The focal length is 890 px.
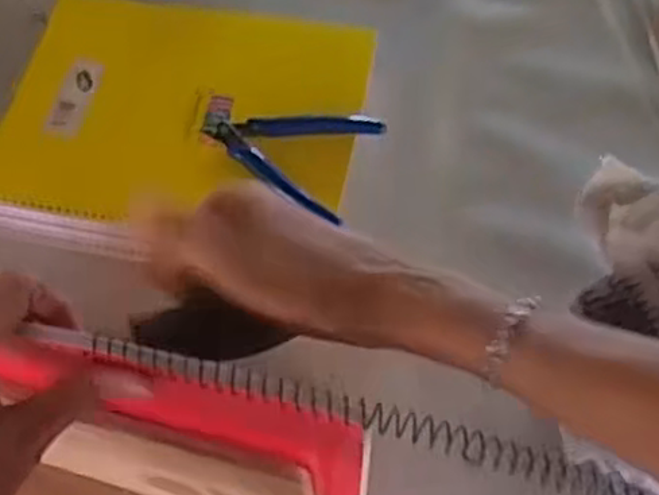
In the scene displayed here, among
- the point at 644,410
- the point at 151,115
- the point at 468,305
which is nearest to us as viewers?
the point at 644,410

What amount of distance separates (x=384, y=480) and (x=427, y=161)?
0.725 feet

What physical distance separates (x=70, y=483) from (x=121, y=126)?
24.0 centimetres

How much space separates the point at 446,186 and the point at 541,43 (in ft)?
0.514

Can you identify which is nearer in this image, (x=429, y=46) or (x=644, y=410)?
(x=644, y=410)

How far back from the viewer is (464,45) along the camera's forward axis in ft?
2.195

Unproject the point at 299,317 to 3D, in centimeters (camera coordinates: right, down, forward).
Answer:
(-1.2, 2.8, 35.3)

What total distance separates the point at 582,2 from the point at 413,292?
427 mm

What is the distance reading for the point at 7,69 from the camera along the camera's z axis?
0.673 metres

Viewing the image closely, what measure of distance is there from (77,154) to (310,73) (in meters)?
0.173

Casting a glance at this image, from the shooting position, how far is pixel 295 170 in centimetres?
58.9

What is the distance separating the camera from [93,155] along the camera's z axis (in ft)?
1.926

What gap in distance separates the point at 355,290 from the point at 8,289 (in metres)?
0.137

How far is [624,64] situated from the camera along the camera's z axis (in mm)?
663

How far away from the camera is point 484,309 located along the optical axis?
0.352m

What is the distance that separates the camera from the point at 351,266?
14.11 inches

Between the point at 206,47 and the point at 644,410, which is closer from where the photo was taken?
the point at 644,410

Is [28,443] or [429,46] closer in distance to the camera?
[28,443]

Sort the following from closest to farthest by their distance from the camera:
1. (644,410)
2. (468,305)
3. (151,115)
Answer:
1. (644,410)
2. (468,305)
3. (151,115)

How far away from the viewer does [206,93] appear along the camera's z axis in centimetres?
62.6

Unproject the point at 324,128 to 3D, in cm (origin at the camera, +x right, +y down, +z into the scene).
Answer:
(-0.4, -8.0, 60.6)

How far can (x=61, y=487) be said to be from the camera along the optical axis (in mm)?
509

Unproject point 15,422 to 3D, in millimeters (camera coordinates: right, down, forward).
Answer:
(-121, 68, 339)
